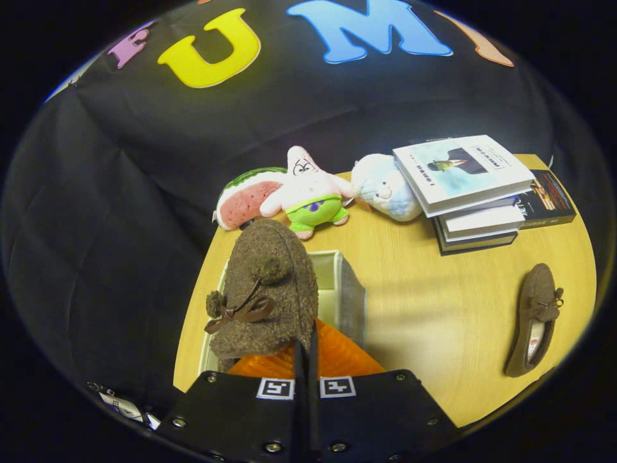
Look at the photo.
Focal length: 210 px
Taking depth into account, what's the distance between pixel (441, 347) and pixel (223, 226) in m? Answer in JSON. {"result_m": 0.687}
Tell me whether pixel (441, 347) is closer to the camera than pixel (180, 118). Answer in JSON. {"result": true}
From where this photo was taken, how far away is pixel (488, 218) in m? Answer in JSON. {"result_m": 0.266}
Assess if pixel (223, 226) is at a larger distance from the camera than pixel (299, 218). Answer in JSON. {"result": true}
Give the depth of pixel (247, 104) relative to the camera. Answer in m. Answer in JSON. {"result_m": 0.487}
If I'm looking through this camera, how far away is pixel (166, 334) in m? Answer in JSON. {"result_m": 0.673}
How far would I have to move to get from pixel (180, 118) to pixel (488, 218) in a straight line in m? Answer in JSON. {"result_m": 0.891}
